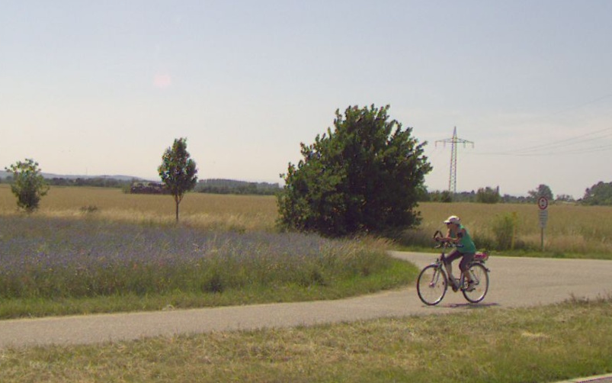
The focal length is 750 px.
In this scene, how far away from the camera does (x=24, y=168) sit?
44.6 metres

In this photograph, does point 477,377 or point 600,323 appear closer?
point 477,377

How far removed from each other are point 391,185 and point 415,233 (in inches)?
137

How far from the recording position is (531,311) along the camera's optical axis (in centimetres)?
1198

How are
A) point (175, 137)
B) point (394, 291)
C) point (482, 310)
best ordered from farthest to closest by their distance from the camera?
point (175, 137) → point (394, 291) → point (482, 310)

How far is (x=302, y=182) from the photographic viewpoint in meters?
40.4

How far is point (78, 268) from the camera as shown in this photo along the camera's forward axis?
12588 mm

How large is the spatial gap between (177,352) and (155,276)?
5.96 meters

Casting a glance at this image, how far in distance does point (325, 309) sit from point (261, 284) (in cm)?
246

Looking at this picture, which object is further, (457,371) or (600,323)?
(600,323)

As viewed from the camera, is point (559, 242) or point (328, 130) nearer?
point (559, 242)

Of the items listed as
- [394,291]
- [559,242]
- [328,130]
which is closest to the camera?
[394,291]

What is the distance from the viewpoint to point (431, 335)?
9.62 m

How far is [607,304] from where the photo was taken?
1338 centimetres

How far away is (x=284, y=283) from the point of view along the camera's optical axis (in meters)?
14.7

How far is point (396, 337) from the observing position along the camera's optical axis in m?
9.39

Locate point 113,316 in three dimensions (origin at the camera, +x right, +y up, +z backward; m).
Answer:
(-2.70, -1.69, -10.26)

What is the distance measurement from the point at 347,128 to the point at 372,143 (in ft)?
5.49

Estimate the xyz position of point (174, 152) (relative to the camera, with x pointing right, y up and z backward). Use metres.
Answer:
(-7.42, 2.15, -41.90)

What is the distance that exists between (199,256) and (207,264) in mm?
290

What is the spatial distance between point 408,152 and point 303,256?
72.9ft

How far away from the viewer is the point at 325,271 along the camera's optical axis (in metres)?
16.8

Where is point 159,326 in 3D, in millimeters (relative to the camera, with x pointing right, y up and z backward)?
(-1782, -1588, -8959)
